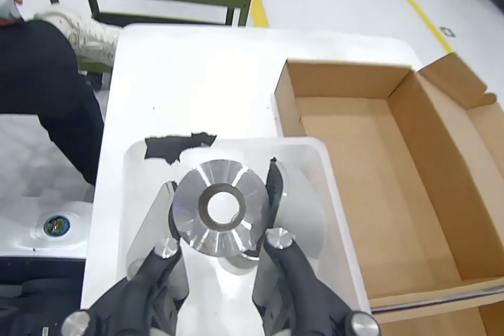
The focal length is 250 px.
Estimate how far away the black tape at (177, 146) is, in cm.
24.6
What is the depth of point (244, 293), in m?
0.28
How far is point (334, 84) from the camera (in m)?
0.39
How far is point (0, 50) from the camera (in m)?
0.37
